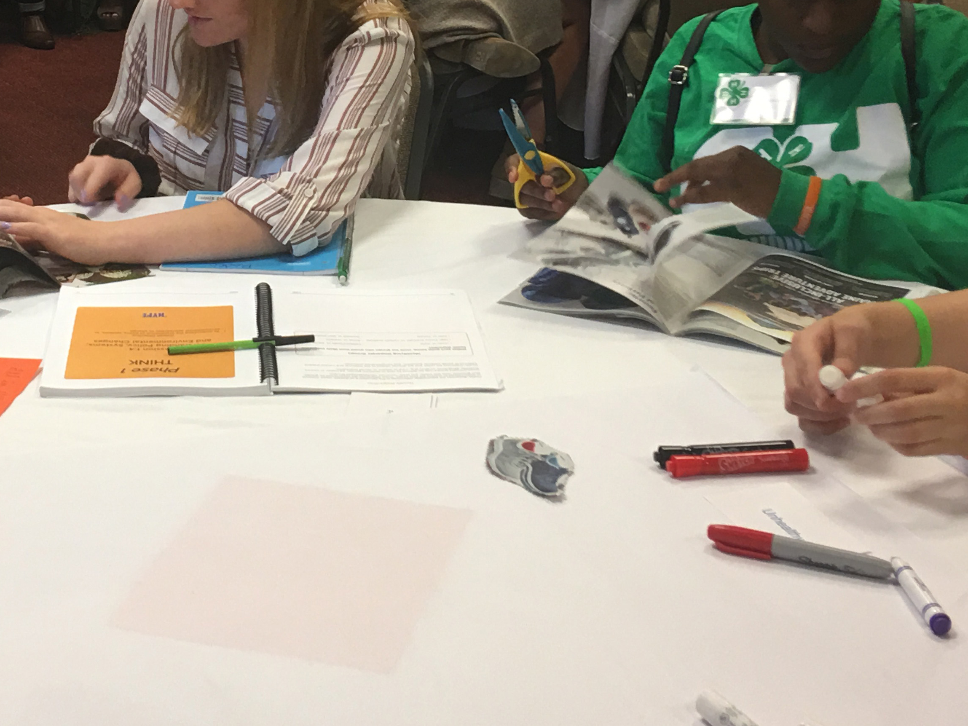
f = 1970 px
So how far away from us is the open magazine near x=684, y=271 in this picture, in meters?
~1.786 meters
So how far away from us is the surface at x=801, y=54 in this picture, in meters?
~1.983 meters
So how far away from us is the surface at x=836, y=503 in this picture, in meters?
~1.479 meters
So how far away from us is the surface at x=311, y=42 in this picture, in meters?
~2.183 meters
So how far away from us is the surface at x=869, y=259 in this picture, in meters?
~1.863 meters
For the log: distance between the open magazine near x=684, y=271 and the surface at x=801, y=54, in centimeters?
~32.6 centimeters
